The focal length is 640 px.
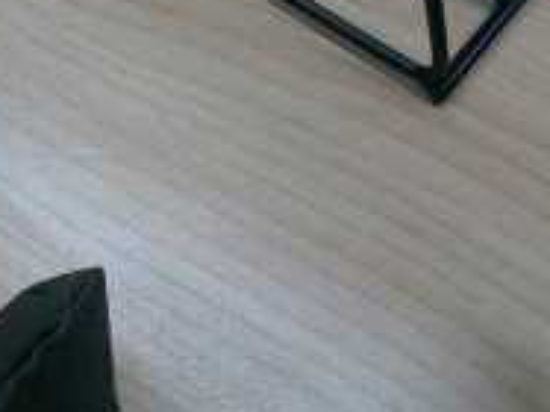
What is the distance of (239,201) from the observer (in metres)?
0.125

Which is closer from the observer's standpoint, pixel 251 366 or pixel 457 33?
pixel 251 366

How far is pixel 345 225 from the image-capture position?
12.4 cm

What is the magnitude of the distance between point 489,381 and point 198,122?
0.249 feet

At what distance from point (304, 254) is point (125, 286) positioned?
0.033 metres

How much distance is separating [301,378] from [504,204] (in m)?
0.055

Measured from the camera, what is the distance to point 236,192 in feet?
0.414

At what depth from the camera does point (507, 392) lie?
0.357 feet

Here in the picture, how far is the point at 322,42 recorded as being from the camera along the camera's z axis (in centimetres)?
14.5

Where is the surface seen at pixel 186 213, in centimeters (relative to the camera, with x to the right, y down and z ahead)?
(-1.7, 0.2, 12.4)

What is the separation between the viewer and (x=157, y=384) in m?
0.108

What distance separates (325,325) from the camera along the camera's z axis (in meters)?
0.114

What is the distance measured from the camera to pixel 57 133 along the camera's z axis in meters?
0.131

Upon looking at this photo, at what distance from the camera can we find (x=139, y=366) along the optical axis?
0.357 feet

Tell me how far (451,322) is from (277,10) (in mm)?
81

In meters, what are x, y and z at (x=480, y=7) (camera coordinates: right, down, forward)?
(0.048, -0.046, 0.152)

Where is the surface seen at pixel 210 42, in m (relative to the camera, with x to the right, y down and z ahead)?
(-0.014, -0.035, 0.144)

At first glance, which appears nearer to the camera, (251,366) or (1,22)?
(251,366)

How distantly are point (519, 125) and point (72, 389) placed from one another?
0.345 ft

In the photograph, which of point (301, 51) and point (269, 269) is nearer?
point (269, 269)

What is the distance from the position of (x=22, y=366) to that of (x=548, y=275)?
0.095 metres
